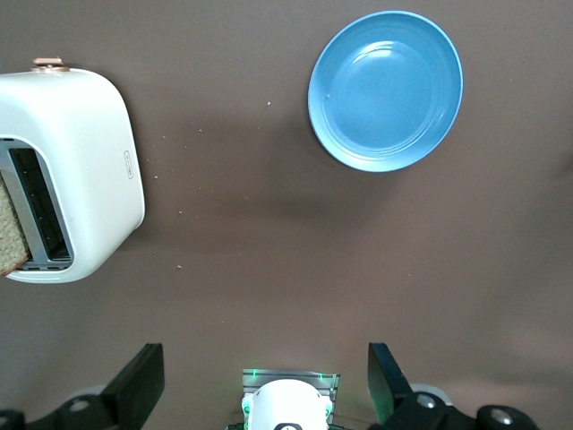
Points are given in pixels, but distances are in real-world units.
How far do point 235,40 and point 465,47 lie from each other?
0.294 metres

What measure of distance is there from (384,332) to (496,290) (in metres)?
0.211

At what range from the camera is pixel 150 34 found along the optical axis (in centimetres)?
43.3

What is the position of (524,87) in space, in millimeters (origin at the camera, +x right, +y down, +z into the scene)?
(316, -177, 464)

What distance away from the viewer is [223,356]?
2.215ft

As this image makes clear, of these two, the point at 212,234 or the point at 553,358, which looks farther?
the point at 553,358

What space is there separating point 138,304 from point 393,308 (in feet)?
1.506

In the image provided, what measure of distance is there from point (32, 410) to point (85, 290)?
372 mm

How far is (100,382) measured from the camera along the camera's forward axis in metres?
0.706

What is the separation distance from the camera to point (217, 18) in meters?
0.426

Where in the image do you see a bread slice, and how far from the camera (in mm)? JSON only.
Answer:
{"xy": [10, 228], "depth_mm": 364}

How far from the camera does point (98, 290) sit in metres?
0.605

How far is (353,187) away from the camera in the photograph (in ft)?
1.724

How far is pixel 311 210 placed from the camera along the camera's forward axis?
541 millimetres

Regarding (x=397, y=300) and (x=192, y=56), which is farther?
(x=397, y=300)

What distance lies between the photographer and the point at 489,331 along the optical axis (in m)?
0.650

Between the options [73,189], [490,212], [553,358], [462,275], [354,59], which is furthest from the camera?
[553,358]

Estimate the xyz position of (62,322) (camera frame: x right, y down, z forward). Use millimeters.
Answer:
(-419, 190, 634)
